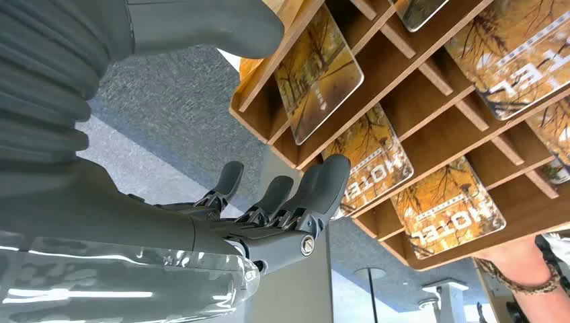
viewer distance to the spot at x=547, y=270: 252 millimeters
